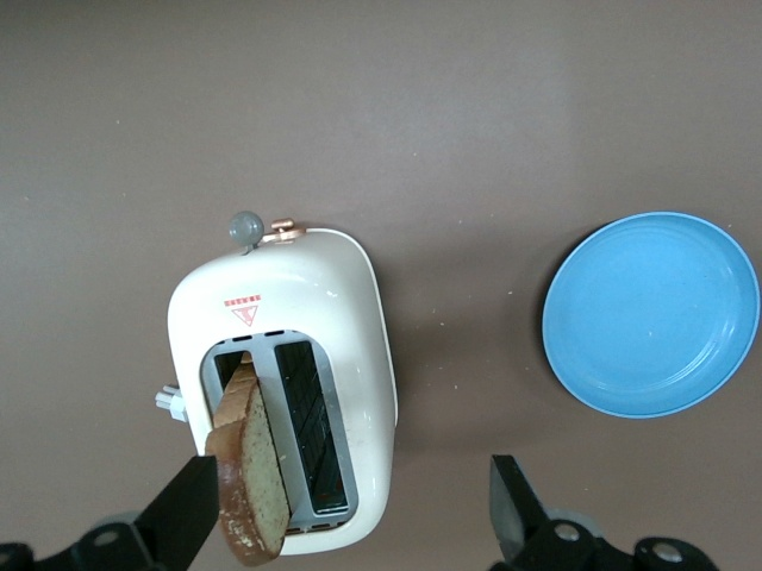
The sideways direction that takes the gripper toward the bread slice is left.
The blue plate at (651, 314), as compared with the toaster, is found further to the right in the image.
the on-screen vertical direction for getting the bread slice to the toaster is up
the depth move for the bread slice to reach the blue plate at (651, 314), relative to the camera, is farther
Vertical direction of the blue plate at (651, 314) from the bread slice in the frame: up
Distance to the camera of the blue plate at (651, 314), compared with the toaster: farther.
